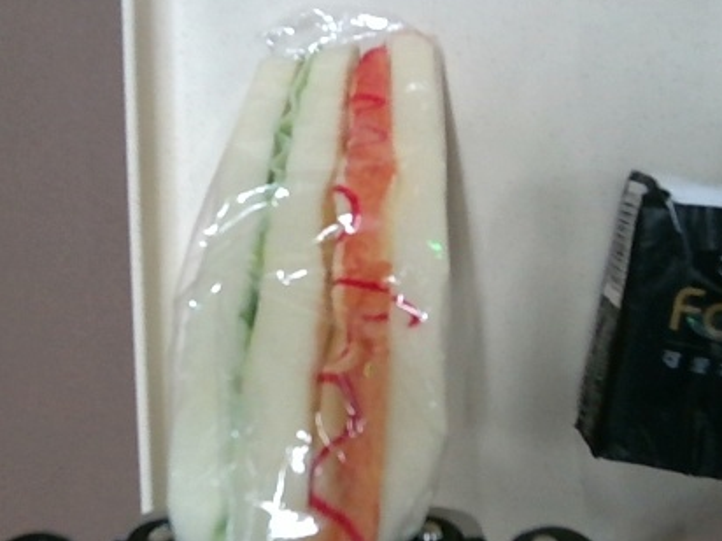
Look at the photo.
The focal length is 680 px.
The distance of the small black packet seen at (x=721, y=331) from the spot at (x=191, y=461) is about 4.8 inches.
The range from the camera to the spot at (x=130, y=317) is 8.2 inches.
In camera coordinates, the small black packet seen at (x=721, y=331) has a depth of 6.3 inches.
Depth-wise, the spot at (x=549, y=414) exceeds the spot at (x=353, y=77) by 1.3 inches.
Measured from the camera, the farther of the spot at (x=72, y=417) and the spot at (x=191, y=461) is the spot at (x=72, y=417).
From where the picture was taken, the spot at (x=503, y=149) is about 7.3 inches away.
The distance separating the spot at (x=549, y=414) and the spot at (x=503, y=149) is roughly 3.0 inches.
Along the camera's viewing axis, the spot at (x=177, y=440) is 4.5 inches out.
